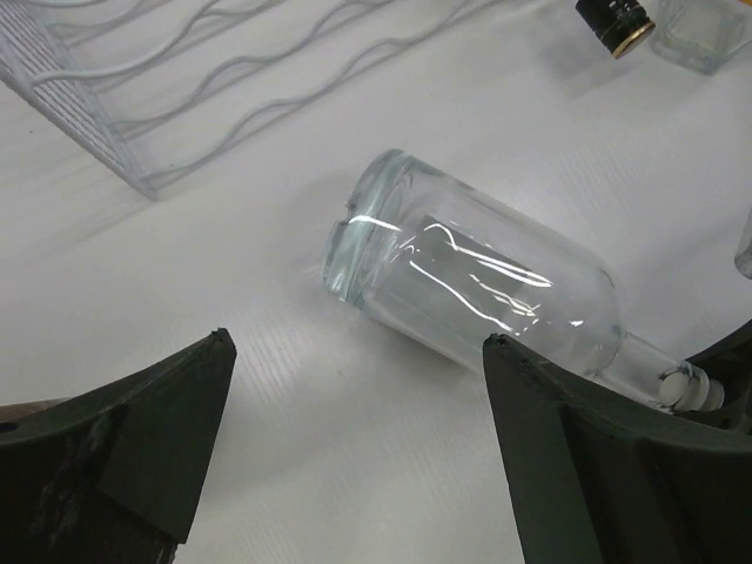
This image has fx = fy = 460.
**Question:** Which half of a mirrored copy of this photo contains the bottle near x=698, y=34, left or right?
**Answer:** Left

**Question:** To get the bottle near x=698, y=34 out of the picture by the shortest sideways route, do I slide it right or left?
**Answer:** Right

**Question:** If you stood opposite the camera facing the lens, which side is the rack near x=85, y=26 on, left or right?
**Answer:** Right

